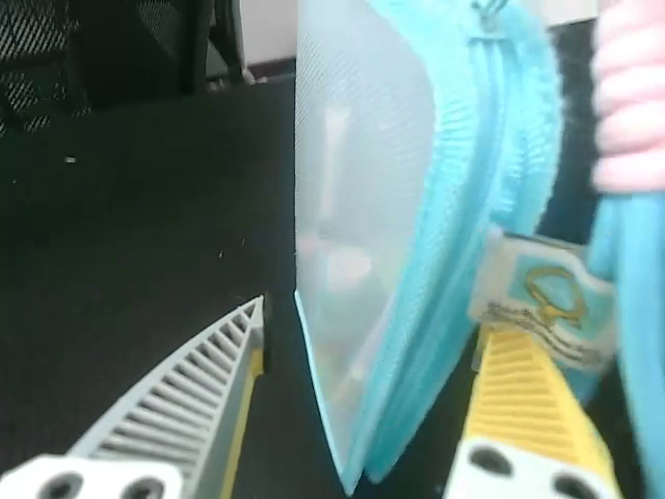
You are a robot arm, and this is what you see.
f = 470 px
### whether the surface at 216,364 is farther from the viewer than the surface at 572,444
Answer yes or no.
yes

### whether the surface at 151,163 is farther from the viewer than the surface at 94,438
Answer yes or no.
yes

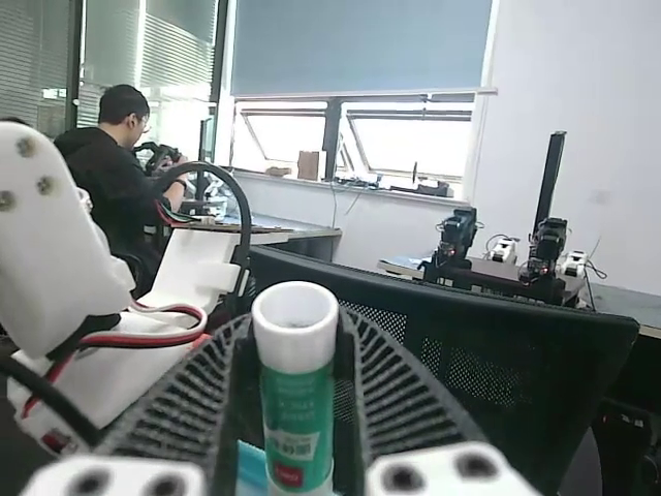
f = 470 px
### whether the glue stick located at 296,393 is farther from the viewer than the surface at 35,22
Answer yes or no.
no

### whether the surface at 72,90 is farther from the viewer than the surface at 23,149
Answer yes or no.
yes

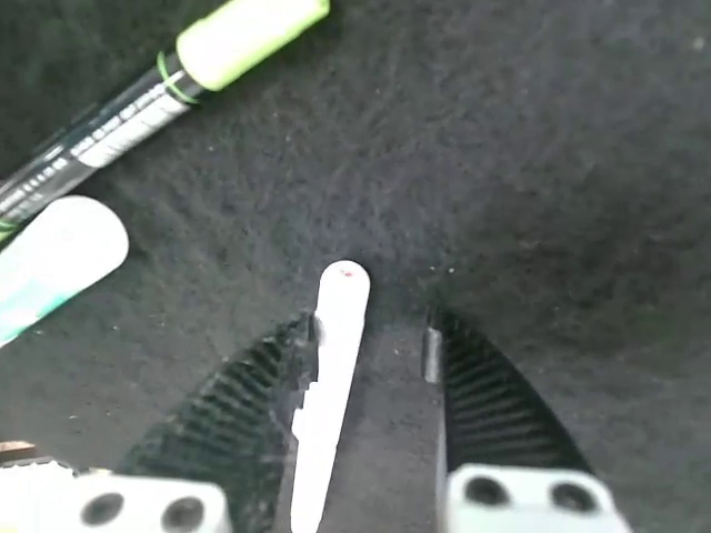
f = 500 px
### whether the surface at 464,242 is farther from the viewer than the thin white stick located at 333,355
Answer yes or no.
no

